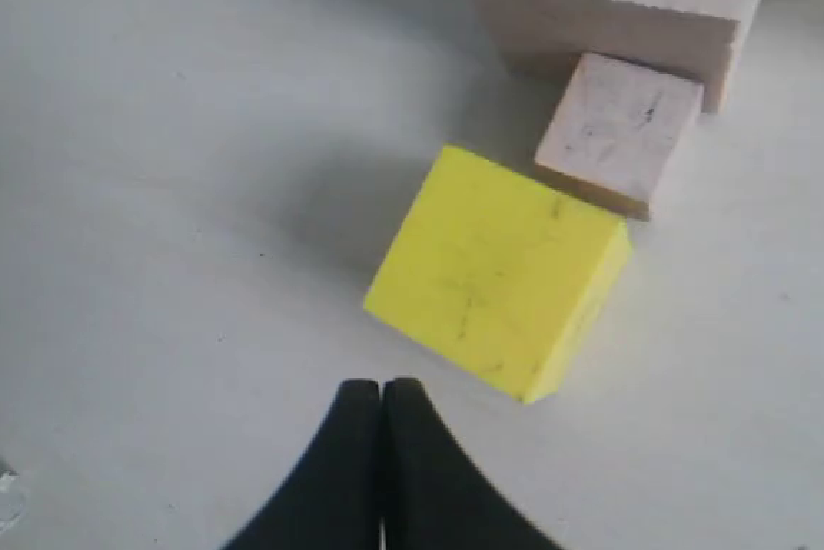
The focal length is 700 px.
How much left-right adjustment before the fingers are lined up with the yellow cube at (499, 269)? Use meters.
Right: 0.038 meters.

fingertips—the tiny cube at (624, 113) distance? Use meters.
0.149 meters.

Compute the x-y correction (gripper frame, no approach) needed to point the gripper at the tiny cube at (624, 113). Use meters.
Right: 0.080 meters, up: 0.032 meters.

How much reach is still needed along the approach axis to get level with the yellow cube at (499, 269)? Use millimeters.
94 millimeters.

